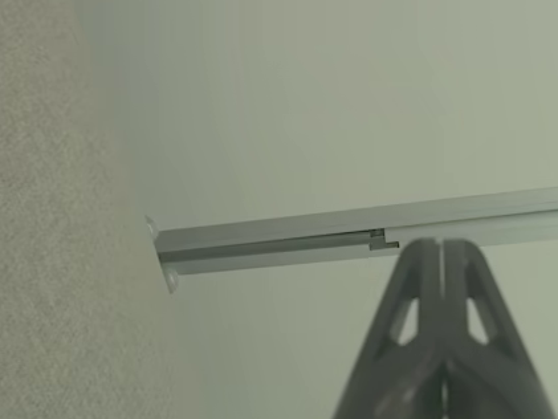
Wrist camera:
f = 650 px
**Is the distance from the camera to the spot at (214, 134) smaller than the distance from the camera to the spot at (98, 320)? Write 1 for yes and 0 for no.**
0

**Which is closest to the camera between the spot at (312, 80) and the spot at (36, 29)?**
the spot at (36, 29)

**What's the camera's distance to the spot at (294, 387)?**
85.5 cm

